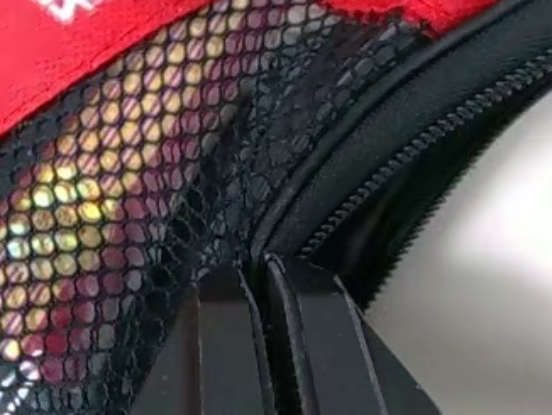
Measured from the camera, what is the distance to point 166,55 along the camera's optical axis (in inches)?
4.59

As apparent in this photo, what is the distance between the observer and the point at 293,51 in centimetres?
11.5

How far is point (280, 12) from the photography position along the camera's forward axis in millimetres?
118

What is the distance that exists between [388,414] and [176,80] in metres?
0.071

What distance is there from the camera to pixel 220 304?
79 millimetres

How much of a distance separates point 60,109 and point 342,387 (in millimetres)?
74

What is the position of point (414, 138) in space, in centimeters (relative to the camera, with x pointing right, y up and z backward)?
(2.0, 1.0, -10.2)

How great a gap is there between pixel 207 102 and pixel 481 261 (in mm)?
56

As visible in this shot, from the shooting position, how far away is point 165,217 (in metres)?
0.111

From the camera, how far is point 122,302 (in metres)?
0.107

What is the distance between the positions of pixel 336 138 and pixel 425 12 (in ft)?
0.078

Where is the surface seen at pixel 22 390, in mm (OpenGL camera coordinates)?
(-41, -30, -104)

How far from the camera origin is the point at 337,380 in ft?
0.224

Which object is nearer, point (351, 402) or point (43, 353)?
point (351, 402)

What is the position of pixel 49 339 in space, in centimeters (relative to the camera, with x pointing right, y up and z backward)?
(-3.7, -2.2, -10.5)

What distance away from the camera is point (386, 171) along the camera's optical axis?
0.340 feet

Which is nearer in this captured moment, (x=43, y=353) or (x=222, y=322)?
(x=222, y=322)

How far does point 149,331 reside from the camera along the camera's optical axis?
0.347 ft

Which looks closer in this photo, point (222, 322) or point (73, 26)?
point (222, 322)

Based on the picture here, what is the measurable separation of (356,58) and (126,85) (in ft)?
0.130
